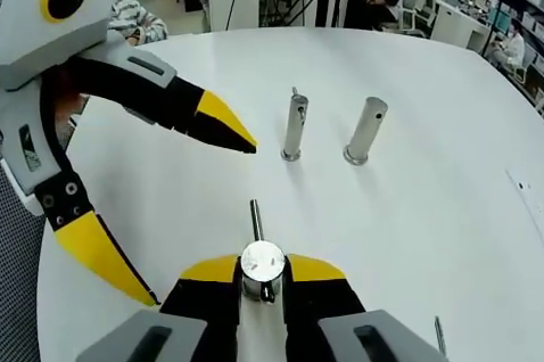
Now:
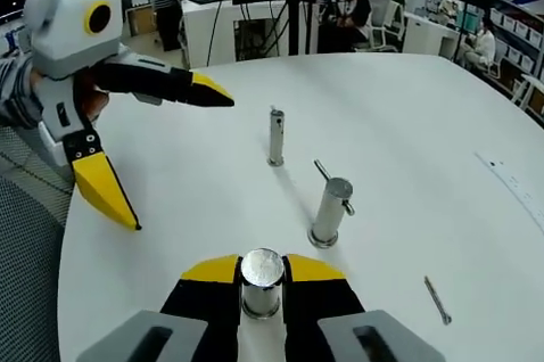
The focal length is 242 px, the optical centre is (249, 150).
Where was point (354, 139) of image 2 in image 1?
[383, 135]
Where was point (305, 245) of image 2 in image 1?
hidden
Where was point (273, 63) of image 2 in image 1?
[298, 33]
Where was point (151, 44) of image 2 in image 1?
[173, 4]
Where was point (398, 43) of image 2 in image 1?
[427, 29]
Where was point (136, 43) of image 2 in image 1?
[156, 3]
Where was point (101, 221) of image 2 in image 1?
hidden
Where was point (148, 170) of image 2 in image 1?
[143, 149]
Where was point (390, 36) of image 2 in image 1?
[420, 21]
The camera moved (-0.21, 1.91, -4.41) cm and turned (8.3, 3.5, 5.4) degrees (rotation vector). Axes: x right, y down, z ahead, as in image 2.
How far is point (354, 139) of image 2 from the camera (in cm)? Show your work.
In image 1: (383, 135)
Lens distortion: too large to triangulate
Depth ≈ 29.4 cm
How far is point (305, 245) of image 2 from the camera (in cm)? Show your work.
In image 1: hidden, so can't triangulate
Depth ≈ 18.5 cm
